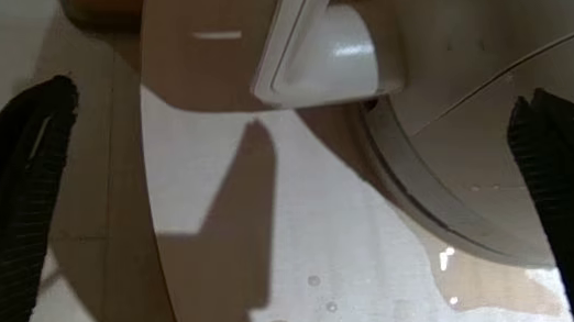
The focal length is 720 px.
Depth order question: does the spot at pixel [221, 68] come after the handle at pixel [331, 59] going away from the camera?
Yes.
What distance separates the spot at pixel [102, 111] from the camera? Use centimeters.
105.0 centimetres.
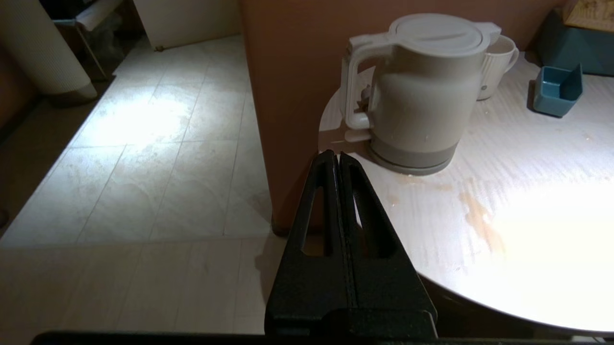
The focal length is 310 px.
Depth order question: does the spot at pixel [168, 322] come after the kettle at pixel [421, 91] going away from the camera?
Yes.
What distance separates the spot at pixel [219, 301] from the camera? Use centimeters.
113.9 centimetres.
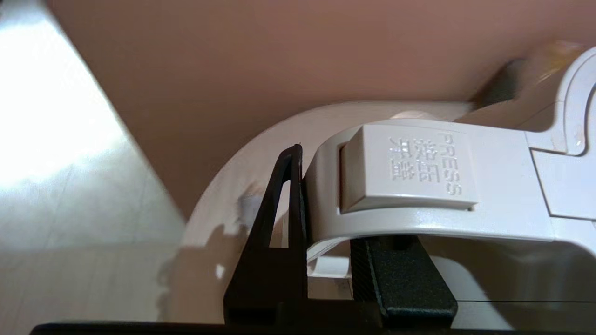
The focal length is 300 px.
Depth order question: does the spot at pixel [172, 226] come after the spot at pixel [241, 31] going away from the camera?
Yes.
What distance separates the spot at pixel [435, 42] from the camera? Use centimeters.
47.4 centimetres.
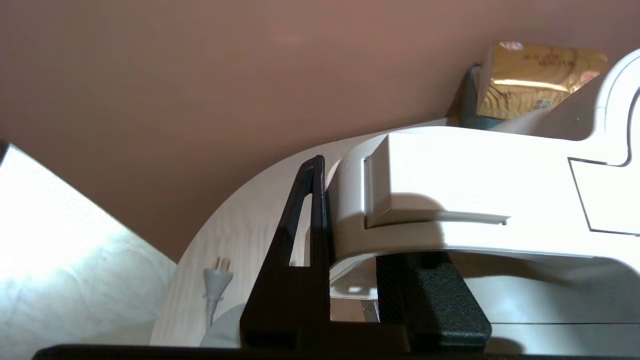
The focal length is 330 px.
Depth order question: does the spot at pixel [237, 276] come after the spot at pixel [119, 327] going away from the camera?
No.
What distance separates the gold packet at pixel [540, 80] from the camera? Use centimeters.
40.7 centimetres.
